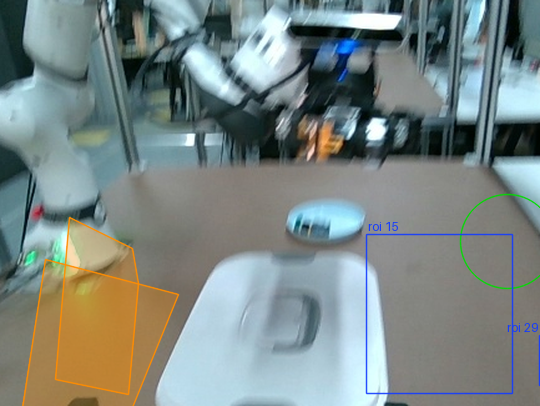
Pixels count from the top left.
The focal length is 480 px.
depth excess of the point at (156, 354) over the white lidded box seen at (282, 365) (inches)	10.7
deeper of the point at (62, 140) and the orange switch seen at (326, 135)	point at (62, 140)
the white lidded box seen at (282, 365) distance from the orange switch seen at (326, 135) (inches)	9.7
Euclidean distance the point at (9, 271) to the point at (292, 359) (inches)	31.5
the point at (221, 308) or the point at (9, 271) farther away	point at (9, 271)
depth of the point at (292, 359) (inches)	20.1
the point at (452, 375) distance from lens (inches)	26.7
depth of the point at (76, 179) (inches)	38.8
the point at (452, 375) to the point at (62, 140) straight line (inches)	31.4
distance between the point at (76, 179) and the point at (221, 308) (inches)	21.0
